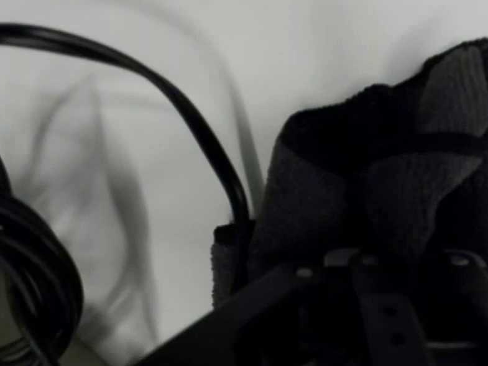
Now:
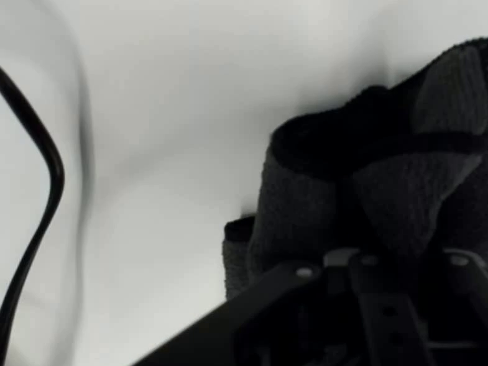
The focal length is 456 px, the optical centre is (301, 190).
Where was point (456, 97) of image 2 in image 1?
moved
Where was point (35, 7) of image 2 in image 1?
[174, 34]
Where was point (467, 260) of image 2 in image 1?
on the gripper
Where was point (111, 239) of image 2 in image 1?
hidden
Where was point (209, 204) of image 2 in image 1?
hidden
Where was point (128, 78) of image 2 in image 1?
[288, 88]
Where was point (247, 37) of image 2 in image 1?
[420, 13]
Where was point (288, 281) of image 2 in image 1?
on the gripper
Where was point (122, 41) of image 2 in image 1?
[275, 49]
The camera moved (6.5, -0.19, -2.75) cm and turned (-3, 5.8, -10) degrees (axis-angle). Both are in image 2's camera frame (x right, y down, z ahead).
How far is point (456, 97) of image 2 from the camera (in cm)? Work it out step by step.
Match in image 1: it moved, so can't triangulate
Depth by eye: about 13.7 cm
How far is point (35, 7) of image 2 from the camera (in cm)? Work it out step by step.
Match in image 1: (174, 34)
Lens distortion: small
With the camera's turn undone = (174, 34) rotated by (3, -5.8, 10) degrees = (153, -24)
Parallax in x = 153 - 35 = 118 px
Pixels from centre = 153 - 301 = -148 px
Depth = (focal length * move right - pixels from centre * move ahead) / parallax = (456 * 6.5 - (-148) * (-2.75)) / 118 = (2964 - 407) / 118 = 2557 / 118 = 21.7 cm
